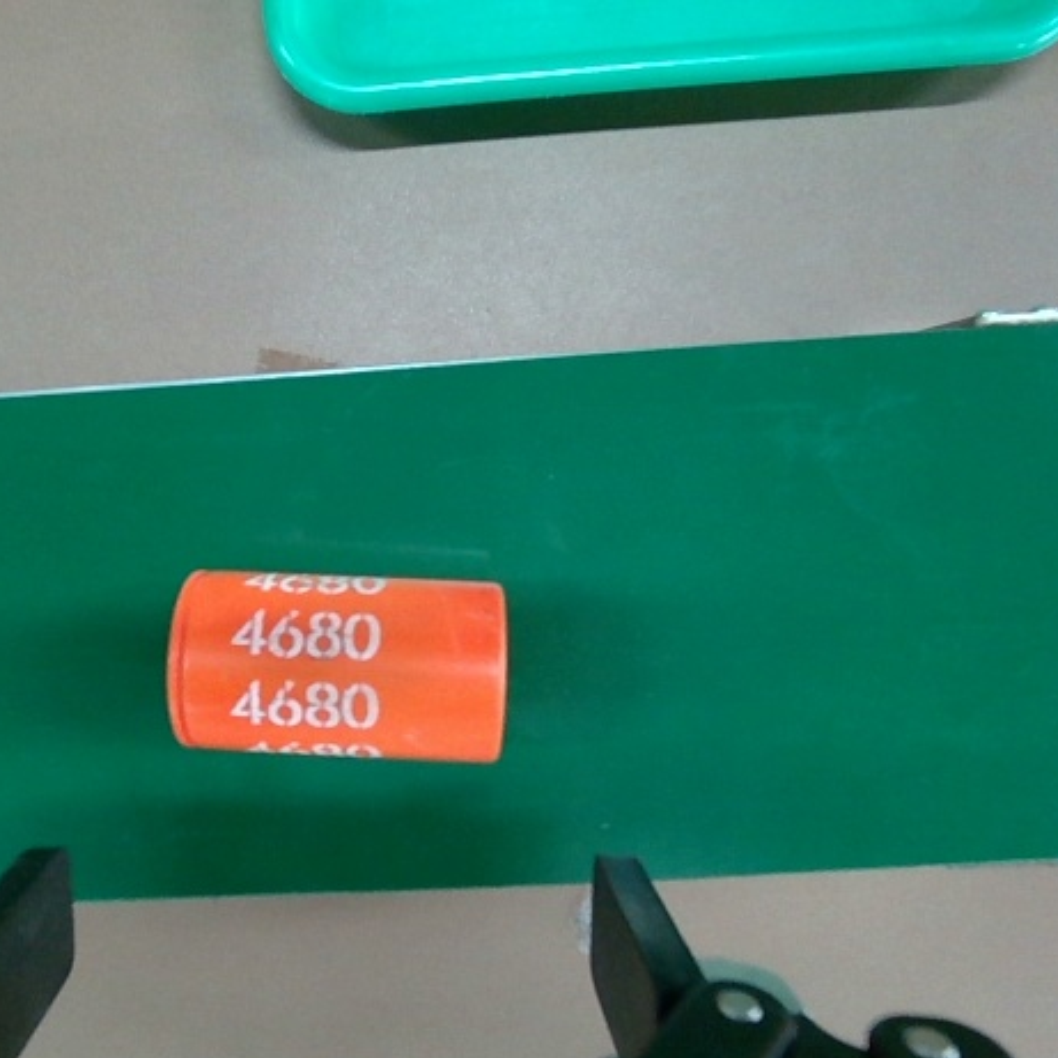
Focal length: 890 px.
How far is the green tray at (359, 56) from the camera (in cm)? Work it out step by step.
True span: about 22.9 cm
Edge pixels: (274, 56), (1024, 56)
Span in pixels = 1024 - 274 = 750 px
Distance = focal length * true span / span in pixels = 890 * 22.9 / 750 = 27.2 cm
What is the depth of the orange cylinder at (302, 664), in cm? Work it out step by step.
True span: about 7.8 cm
Edge pixels: (168, 658), (505, 674)
Span in pixels = sqrt((505 - 168)^2 + (674 - 658)^2) = 337 px
Distance = focal length * true span / span in pixels = 890 * 7.8 / 337 = 20.6 cm
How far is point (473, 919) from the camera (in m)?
0.33
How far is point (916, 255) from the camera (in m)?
0.30
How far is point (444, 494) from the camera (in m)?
0.24
